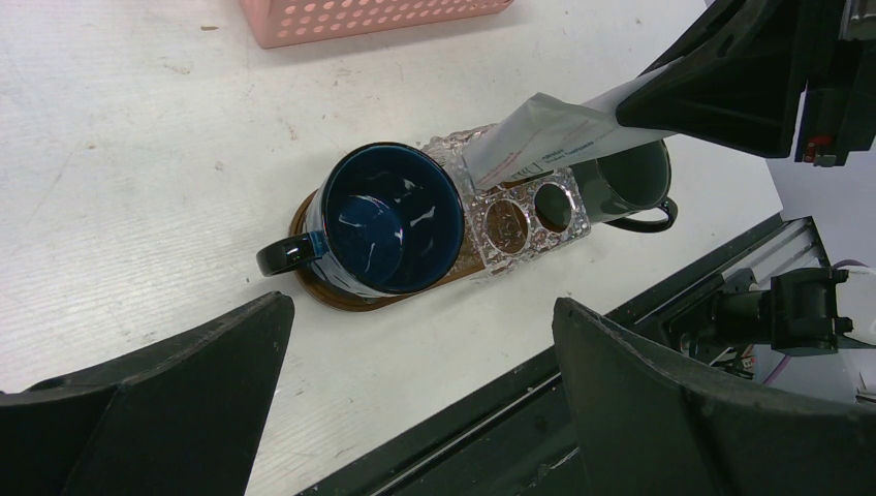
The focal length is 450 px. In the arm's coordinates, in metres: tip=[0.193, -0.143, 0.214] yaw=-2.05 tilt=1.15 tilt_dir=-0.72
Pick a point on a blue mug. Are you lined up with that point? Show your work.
Blue mug: pixel (378, 243)
Going straight down, the gripper lands at: (299, 327)
Error right in the image ≈ 0.047 m
Error up in the image ≈ 0.062 m
Image right, in the arm's axes = (cos(yaw), sin(yaw)) = (cos(-2.05), sin(-2.05)) = (-0.461, -0.887)
Image up, in the arm's axes = (-sin(yaw), cos(yaw)) = (0.887, -0.461)
Move = error right · image right + error up · image up = 0.047 · (-0.461, -0.887) + 0.062 · (0.887, -0.461) = (0.033, -0.070) m
Target = tip + move = (0.193, -0.143) + (0.033, -0.070) = (0.226, -0.213) m
Distance to move = √(0.033² + (-0.070)²) = 0.077 m
Lined up (within 0.02 m)? 0.077 ≥ 0.02, so no
